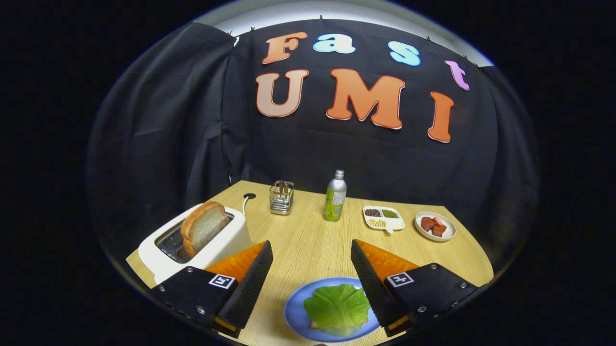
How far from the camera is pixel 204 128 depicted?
703 mm

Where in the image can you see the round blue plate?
(295,307)

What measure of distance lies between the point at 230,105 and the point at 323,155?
67.5cm

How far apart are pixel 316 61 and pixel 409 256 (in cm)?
102.2

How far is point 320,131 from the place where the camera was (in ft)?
2.39

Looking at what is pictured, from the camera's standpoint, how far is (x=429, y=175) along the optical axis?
0.65 m

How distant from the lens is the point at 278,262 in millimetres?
324

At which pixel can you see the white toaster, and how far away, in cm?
(219, 245), 16.7 cm

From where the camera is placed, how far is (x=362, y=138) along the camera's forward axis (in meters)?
0.69

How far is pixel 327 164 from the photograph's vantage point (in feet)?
2.55

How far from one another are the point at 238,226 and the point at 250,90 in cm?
89.8

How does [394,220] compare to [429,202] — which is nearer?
[394,220]

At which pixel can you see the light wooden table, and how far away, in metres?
[308,240], 0.423 metres

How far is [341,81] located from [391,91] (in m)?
0.24

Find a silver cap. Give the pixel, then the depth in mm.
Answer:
[340, 174], 487 mm

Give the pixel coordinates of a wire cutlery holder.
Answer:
(281, 196)

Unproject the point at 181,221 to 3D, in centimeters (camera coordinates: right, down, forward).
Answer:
(-22.1, 8.1, 18.9)

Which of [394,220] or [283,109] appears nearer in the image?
[394,220]

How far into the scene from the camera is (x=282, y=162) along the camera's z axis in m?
0.85

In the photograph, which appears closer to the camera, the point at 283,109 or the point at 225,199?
the point at 225,199

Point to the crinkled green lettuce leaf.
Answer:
[337,307]

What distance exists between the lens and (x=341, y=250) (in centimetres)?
39.1

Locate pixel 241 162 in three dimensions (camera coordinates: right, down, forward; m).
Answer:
(-0.460, -0.126, 0.957)
